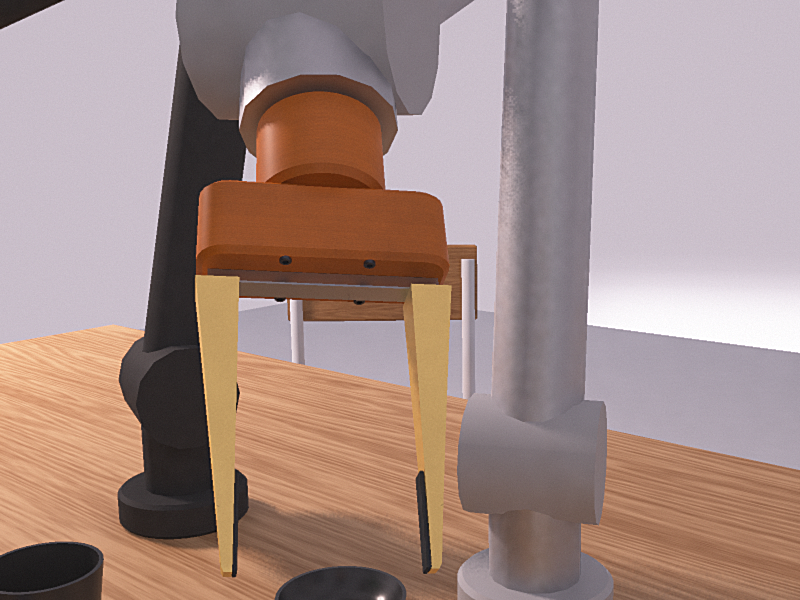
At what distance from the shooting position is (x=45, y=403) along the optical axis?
142.5 cm

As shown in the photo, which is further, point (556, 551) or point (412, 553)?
point (412, 553)

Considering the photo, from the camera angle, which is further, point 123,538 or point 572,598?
point 123,538

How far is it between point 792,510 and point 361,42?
759 mm

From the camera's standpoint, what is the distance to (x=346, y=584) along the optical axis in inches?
31.30

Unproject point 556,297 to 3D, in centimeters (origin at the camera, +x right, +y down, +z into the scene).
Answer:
(11.8, -0.2, 71.4)

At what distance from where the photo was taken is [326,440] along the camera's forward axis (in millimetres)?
1222

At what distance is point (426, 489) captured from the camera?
35.0cm

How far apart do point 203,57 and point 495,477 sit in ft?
1.295

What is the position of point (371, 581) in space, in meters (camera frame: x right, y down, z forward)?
(-0.024, 0.235, 0.791)

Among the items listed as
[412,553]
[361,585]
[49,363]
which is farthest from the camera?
[49,363]

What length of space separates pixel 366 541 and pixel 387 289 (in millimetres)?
570

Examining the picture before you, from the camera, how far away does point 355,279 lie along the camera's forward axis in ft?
1.282

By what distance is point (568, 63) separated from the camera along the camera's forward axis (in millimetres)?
720

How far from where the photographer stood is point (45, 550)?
2.237 ft

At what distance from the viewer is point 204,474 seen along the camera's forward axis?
0.952 meters

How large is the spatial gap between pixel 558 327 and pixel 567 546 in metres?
0.168

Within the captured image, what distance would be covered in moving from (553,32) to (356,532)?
0.506 meters

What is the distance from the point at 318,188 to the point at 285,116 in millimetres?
38

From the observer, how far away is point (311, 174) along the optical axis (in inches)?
15.44

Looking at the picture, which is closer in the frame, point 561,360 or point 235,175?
point 561,360

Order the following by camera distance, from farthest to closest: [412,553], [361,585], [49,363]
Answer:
[49,363] > [412,553] > [361,585]

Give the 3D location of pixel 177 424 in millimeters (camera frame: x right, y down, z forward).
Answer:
(-214, 120, 913)
